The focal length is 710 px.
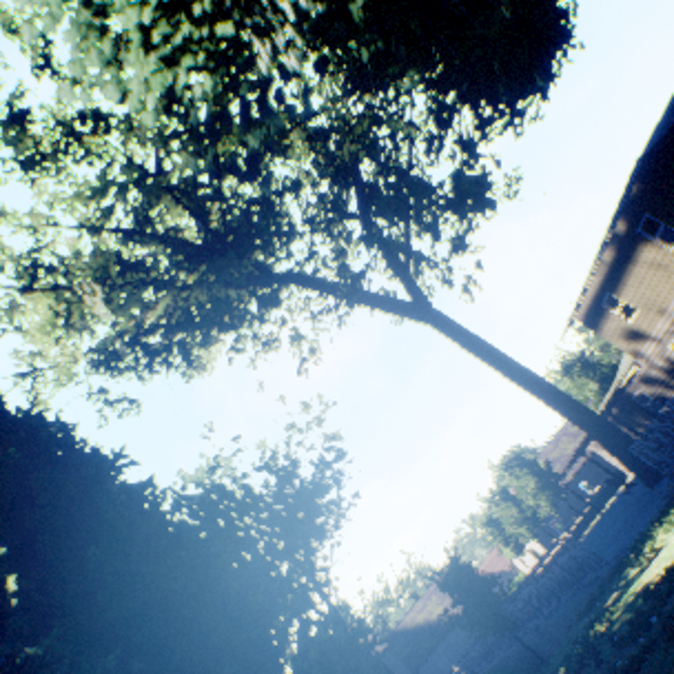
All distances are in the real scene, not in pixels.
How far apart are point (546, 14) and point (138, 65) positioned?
9.98 metres

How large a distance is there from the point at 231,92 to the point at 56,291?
10859mm

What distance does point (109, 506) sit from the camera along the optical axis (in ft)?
82.8

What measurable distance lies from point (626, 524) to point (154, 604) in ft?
51.7

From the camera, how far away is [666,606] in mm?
7329

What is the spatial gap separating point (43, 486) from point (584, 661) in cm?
2370

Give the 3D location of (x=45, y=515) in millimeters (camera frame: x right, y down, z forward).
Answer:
(-11165, 7024, 26816)

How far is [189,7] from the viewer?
17563mm

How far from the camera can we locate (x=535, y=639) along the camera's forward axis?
21582 mm

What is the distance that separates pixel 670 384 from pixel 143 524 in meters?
24.4

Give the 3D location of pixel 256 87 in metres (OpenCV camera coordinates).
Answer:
(-1.72, -5.19, 17.03)

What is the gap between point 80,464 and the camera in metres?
29.8

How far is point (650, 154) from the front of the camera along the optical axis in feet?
86.9

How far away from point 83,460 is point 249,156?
16.4 m

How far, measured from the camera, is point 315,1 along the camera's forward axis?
15.9 metres

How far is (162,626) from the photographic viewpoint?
24.0m

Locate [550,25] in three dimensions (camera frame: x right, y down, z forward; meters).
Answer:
(5.06, -6.99, 18.21)

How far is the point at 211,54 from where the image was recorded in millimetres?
17337
